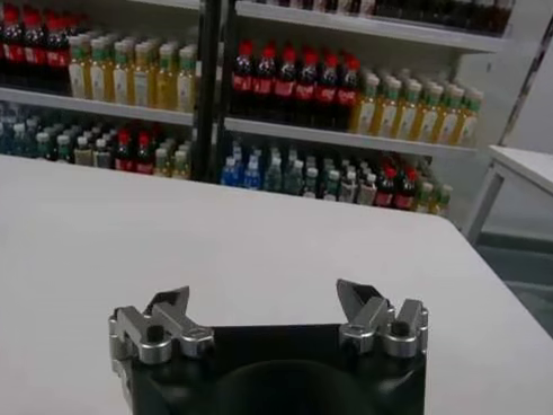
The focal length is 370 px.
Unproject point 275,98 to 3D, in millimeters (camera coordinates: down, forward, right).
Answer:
(-370, 1280, -6)

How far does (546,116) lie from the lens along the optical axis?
5.933 feet

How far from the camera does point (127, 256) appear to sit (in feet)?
1.385

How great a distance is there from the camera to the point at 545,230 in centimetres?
215.8

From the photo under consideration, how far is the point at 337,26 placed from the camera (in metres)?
1.184

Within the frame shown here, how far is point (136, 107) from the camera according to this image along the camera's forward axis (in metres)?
1.237

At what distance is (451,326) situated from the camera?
411mm

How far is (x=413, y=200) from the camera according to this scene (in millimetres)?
1427

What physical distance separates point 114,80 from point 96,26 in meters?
0.345

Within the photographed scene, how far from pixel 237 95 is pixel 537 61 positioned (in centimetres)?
91.1

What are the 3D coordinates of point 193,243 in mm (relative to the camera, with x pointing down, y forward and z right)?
(45, 466, -106)

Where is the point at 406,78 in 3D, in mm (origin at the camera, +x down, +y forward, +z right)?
(-442, 1307, 442)

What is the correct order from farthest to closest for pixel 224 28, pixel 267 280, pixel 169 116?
pixel 169 116, pixel 224 28, pixel 267 280

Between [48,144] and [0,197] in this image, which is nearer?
[0,197]

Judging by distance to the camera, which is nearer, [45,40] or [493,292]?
[493,292]

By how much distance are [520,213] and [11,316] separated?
2.378 metres

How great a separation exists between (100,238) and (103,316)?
0.429ft

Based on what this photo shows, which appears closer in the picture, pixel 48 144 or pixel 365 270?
pixel 365 270

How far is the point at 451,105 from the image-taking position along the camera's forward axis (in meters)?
1.297

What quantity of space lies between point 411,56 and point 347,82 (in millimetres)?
450

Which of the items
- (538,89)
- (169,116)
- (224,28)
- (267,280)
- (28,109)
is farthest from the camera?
(538,89)

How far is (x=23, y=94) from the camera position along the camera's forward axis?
1.206 m

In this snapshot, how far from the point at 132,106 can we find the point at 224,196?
833 millimetres
